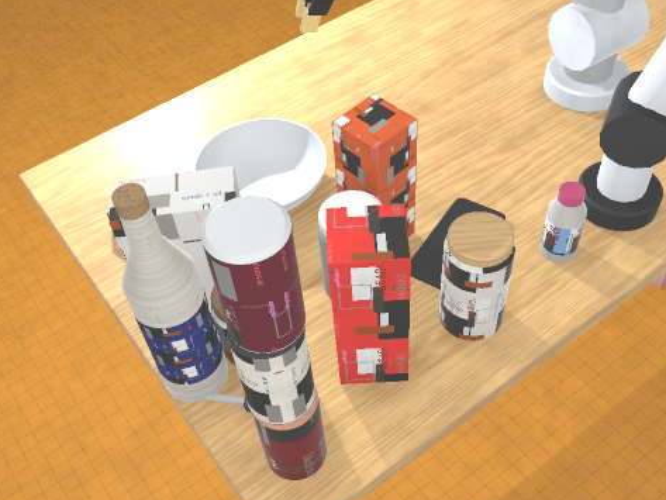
Seen from the camera, the spot at [199, 333] lies at a depth of 79 cm.
From the camera, the bowl at [268, 158] is more distant than the box at [369, 290] by 38 cm.
Relative to the camera, the bottle at [563, 223] sits at a depth of 92 cm.
From the viewpoint of this photo, the spot at [597, 216] is 99 cm away.
